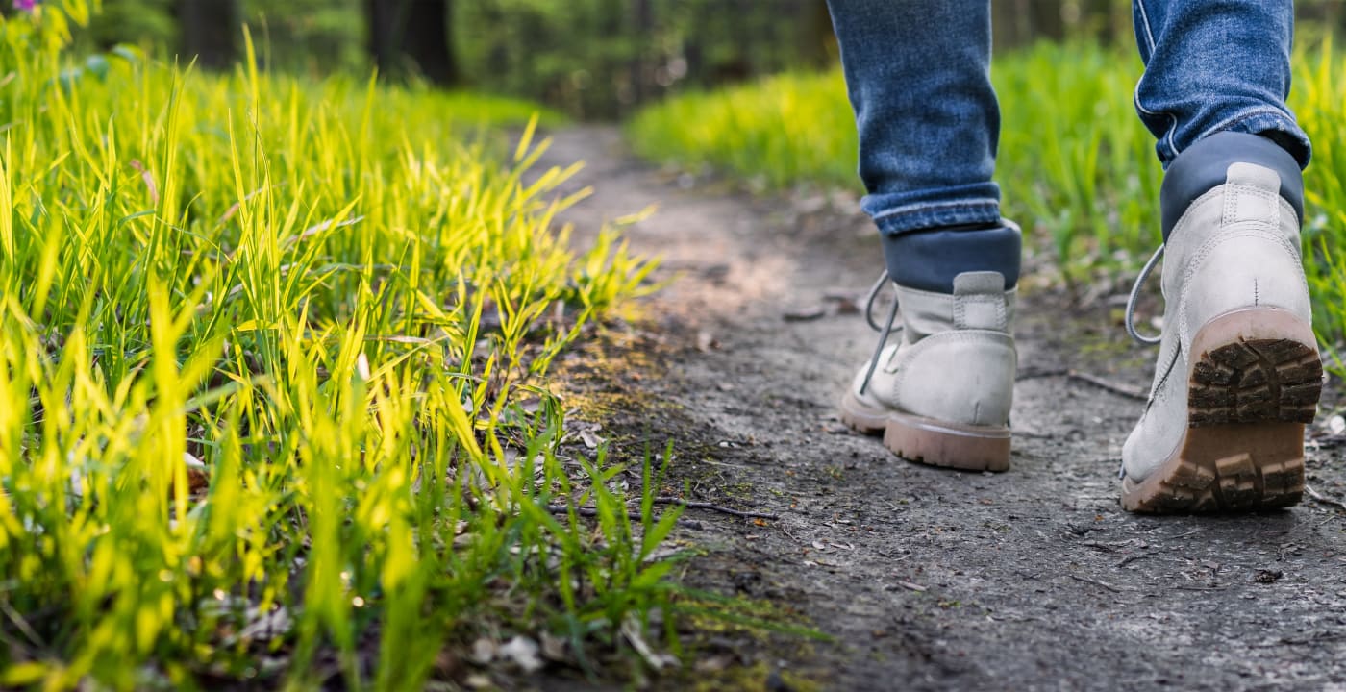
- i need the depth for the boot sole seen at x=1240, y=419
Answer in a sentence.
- The distance between the lens and the boot sole seen at x=1240, y=419 is 33.1 in.
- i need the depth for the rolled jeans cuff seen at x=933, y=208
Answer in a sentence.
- The distance between the lens and the rolled jeans cuff seen at x=933, y=208 is 40.5 in.
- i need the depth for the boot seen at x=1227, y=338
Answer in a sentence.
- The distance between the lens and the boot seen at x=1227, y=338 is 32.3 in.
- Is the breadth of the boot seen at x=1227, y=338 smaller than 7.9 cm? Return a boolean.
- False
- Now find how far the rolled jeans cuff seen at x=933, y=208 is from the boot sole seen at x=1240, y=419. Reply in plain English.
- Straight-line distance, the boot sole seen at x=1240, y=419 to the rolled jeans cuff seen at x=933, y=208: 11.0 in.
